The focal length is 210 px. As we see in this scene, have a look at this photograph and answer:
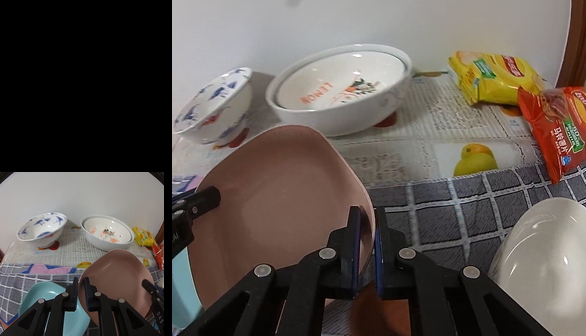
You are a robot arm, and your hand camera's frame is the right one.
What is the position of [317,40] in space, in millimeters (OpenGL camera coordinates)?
(-104, 222, -301)

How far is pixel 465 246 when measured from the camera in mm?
158

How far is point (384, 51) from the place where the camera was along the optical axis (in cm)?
28.9

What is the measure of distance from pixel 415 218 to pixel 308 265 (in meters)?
0.13

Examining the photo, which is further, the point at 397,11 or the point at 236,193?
the point at 397,11

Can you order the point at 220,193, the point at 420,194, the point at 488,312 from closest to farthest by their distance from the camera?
the point at 488,312 → the point at 220,193 → the point at 420,194

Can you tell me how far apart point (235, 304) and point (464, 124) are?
0.928 feet

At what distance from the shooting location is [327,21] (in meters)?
0.28

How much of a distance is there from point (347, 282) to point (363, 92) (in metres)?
0.28

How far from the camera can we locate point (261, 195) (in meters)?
0.15

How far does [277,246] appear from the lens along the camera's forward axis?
0.420 ft

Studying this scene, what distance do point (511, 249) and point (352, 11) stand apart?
36.9cm

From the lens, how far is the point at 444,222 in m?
0.17

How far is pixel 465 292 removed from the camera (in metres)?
0.06

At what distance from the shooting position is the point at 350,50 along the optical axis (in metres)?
0.31

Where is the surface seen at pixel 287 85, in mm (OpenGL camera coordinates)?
(-136, 124, -271)

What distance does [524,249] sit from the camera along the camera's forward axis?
0.334 ft

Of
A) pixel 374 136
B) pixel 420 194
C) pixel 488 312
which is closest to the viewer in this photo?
pixel 488 312

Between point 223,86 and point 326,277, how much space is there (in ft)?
1.43

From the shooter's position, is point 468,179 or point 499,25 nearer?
point 468,179

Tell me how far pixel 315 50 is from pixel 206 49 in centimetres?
24.5

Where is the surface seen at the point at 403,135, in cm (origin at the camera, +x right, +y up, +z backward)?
(3.0, 3.9, -24.9)

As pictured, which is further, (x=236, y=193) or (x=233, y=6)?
(x=233, y=6)
